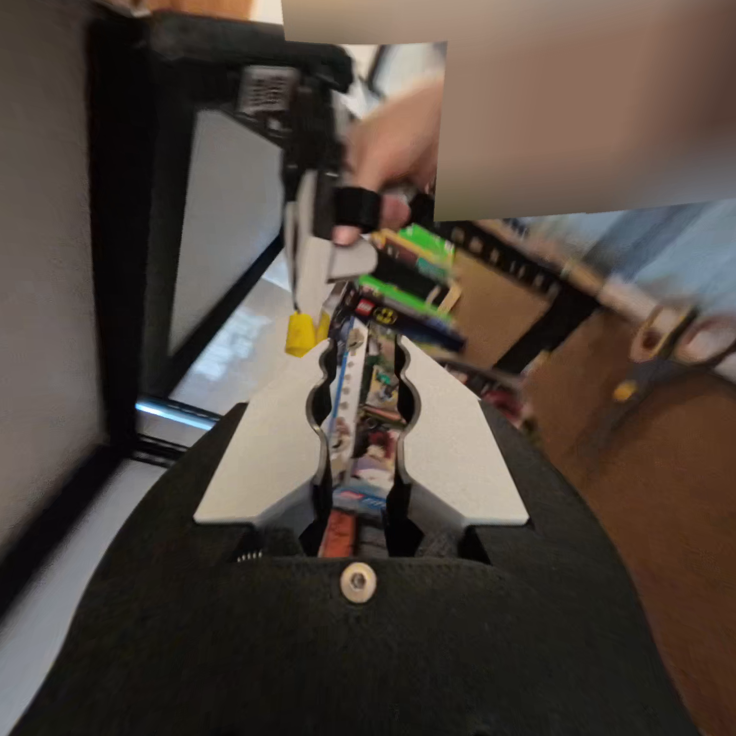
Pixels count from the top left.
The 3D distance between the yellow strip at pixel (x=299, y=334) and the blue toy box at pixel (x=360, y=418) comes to fourteen centimetres.
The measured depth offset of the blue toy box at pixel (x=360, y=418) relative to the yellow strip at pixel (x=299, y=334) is eleven centimetres.
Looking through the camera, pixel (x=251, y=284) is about one hundred sixteen centimetres away.
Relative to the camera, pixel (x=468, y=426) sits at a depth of nine centimetres.
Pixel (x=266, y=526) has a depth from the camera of six centimetres.
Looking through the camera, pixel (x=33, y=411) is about thirty-eight centimetres away.
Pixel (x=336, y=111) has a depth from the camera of nineteen centimetres.
